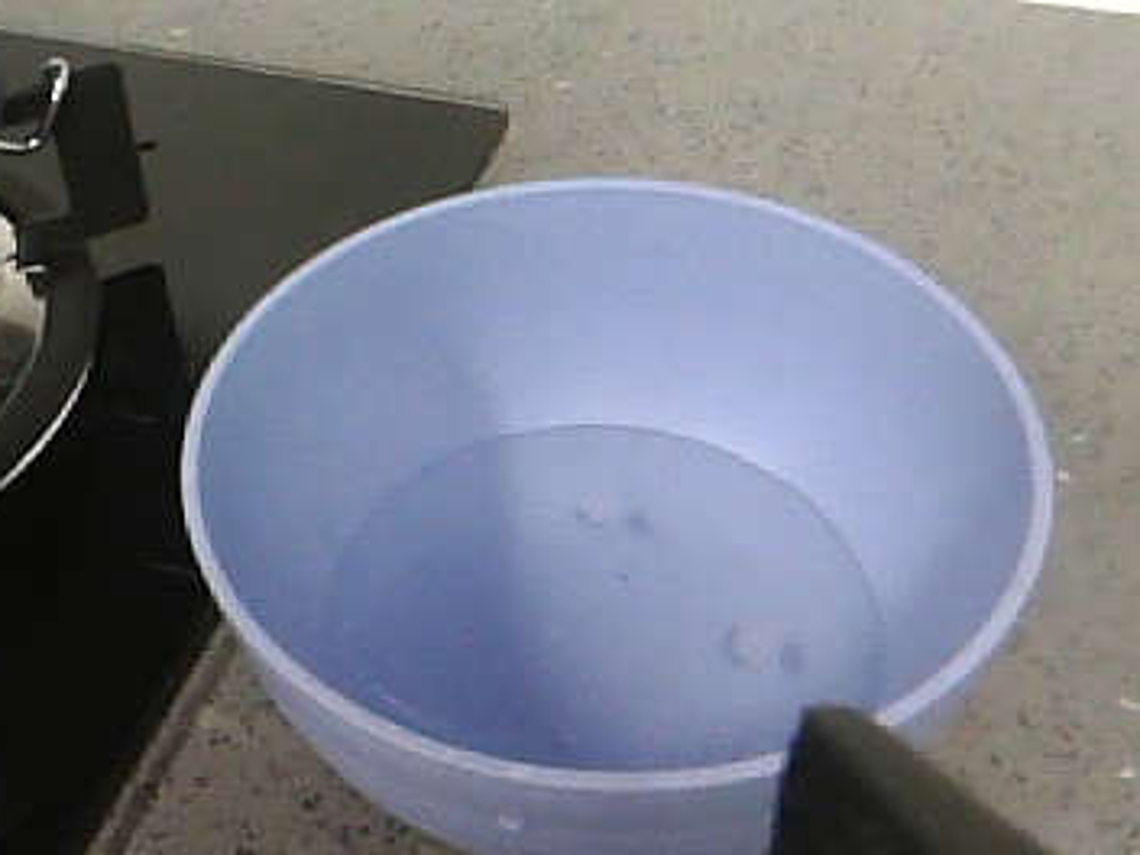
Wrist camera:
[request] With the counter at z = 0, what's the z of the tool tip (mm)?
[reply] 166
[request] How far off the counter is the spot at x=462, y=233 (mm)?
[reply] 66
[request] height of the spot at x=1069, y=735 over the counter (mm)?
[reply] 0
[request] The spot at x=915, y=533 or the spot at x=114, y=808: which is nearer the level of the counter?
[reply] spot at x=114, y=808
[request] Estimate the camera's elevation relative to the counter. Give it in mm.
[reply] 270
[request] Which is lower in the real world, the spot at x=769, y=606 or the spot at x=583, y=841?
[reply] spot at x=769, y=606
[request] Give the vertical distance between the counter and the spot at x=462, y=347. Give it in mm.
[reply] 43
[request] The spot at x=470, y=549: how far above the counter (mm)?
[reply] 17
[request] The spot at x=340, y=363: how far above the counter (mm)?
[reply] 53
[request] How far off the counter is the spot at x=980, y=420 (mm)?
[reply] 65
